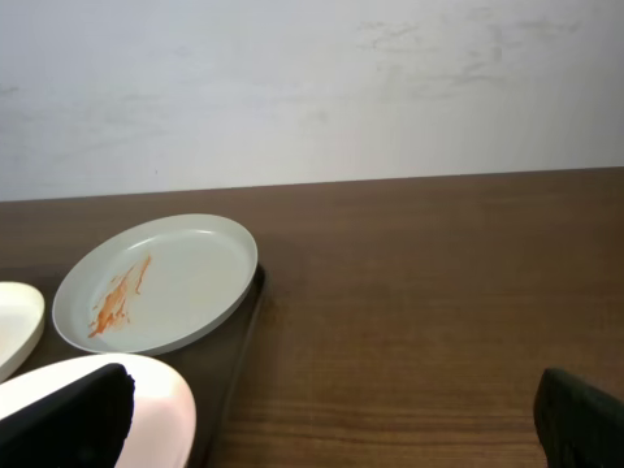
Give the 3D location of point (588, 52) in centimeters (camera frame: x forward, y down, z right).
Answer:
(50.1, -22.5, 34.2)

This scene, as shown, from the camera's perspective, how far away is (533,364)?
29.5 centimetres

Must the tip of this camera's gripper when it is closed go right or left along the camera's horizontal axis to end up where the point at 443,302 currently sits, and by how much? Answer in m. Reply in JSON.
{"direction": "right", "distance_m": 0.112}

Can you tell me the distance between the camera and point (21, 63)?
0.599 meters

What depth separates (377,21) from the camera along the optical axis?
1.692 ft

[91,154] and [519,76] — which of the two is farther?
[91,154]

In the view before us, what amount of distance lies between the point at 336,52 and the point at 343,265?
0.287 metres

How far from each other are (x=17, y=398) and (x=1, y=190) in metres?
0.538

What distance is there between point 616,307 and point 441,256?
156 mm

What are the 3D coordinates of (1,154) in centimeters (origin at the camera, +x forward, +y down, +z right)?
(67.7, -12.5, -48.4)

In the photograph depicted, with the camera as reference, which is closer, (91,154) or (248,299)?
(248,299)

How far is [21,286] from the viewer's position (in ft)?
1.401

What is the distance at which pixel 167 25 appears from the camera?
54.9 centimetres

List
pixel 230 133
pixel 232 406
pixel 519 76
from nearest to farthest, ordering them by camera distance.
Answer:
pixel 232 406 < pixel 519 76 < pixel 230 133

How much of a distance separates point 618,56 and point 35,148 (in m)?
0.826

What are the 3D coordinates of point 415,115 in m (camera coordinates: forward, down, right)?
(0.568, -0.162, 0.142)

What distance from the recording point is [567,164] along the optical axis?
0.574 meters

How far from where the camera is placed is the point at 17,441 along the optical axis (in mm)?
65

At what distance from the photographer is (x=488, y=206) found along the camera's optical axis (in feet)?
1.674

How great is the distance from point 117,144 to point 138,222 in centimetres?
14.2

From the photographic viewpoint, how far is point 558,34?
49.6cm

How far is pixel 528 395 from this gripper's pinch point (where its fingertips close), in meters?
0.239

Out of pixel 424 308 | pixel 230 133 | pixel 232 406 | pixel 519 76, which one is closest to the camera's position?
pixel 232 406

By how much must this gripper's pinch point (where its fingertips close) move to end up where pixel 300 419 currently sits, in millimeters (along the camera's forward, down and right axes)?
(188, 90, -11)

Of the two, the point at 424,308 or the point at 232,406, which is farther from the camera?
the point at 424,308

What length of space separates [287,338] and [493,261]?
216 mm

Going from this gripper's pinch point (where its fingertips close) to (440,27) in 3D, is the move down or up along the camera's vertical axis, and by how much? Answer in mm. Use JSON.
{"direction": "up", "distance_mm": 289}
